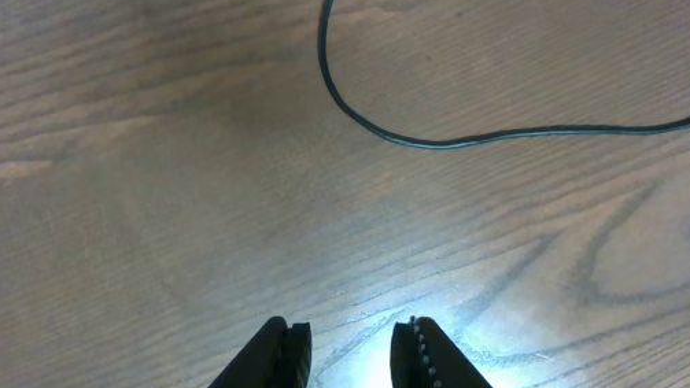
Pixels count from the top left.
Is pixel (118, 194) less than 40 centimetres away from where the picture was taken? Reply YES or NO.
YES.
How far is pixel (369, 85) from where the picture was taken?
Approximately 29.9 centimetres.
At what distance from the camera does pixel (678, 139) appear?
It's 30.5 centimetres away.
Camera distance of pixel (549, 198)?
The depth is 29.9 centimetres.
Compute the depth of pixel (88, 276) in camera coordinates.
Pixel (88, 276) sits about 28.5 centimetres away.
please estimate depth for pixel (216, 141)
That's 29.3 centimetres.
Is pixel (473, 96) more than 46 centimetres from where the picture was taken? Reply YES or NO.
NO.
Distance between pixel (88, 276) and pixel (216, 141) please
approx 11.7 centimetres
